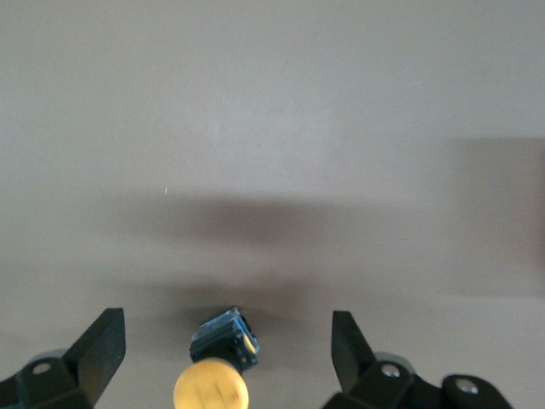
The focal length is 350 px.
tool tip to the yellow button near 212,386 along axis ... 9 mm
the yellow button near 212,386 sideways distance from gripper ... left: 11 mm
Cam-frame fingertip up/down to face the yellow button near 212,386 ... down
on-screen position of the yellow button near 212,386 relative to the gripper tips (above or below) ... below
